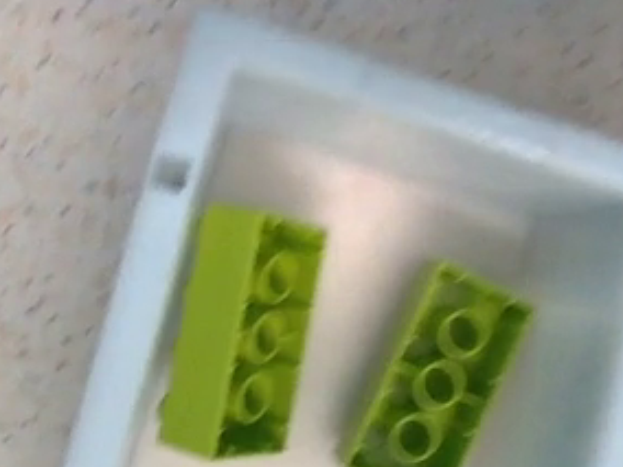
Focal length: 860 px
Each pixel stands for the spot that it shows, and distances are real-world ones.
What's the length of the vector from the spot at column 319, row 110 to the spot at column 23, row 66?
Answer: The distance is about 4 inches.
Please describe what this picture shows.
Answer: Two lime-green toy building bricks, with their hollow undersides visible, lie inside a whitish bin on a pale, speckled surface.
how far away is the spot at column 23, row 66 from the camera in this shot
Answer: Close to 10 inches.
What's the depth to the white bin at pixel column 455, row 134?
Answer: About 7 inches from the camera.
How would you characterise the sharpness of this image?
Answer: The image is somewhat blurry, with soft edges throughout.
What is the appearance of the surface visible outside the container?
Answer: It is a pale beige or pinkish surface with small darker flecks.
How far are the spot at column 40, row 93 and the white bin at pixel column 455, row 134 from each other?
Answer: The distance is about 5 inches.
